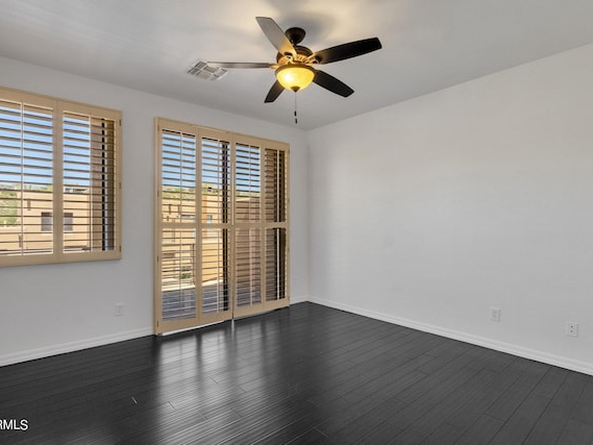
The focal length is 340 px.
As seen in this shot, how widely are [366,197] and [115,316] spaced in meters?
3.36

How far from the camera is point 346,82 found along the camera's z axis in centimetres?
358

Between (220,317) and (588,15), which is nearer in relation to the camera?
(588,15)

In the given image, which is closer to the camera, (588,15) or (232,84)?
(588,15)

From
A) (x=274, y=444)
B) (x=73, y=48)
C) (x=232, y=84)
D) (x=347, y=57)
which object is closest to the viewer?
(x=274, y=444)

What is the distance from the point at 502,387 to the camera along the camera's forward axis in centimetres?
269

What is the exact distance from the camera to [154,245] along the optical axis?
3.85 metres

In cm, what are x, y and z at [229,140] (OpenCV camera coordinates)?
(-88, -108, 446)

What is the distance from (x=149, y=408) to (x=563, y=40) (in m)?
4.23

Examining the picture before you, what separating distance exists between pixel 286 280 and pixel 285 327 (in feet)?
3.51

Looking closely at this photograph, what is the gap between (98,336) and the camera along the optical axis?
3.45m

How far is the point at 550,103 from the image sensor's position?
10.2 feet

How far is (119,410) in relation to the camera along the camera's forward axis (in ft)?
7.44

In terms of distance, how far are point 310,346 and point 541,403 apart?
190 centimetres

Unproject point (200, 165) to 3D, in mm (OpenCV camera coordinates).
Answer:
(-1180, -703, 4142)

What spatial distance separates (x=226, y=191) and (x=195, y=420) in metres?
2.83

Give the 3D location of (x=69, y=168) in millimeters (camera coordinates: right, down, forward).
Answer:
(-2229, -531, 3270)

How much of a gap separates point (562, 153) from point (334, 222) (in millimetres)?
2753

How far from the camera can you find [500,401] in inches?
97.4

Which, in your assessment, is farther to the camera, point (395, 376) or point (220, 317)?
point (220, 317)

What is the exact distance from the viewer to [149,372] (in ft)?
9.34

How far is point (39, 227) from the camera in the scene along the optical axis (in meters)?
3.09

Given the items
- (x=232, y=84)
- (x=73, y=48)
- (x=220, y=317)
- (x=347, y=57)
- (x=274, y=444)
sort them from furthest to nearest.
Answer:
(x=220, y=317) > (x=232, y=84) > (x=73, y=48) > (x=347, y=57) > (x=274, y=444)
